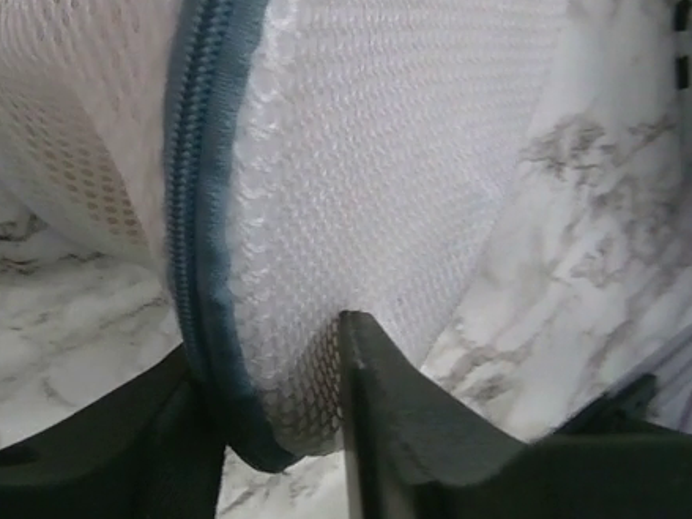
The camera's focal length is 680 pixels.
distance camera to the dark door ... not in frame
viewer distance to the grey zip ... 8.9 cm
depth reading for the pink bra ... pink bra not visible
